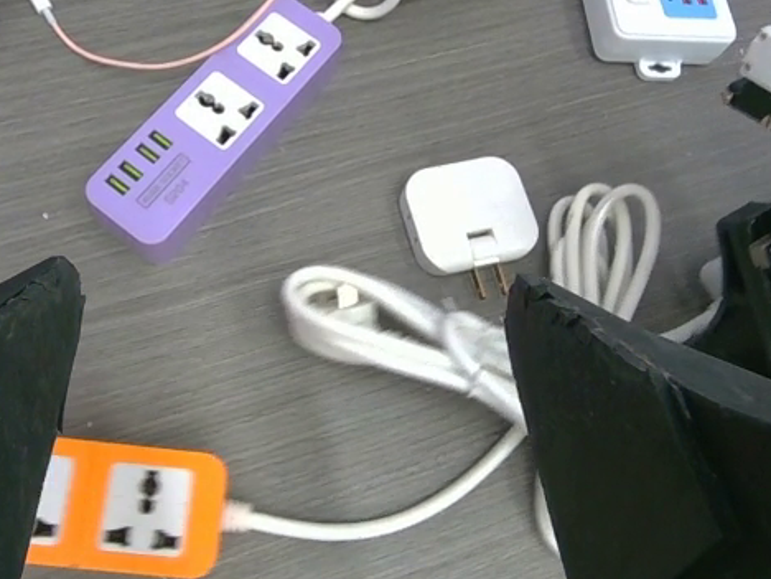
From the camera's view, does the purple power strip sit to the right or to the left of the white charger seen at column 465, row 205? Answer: Left.
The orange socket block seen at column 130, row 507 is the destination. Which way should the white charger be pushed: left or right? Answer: Left.
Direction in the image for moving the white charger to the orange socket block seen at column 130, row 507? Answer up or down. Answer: Down.
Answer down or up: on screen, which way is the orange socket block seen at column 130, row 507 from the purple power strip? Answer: Down.
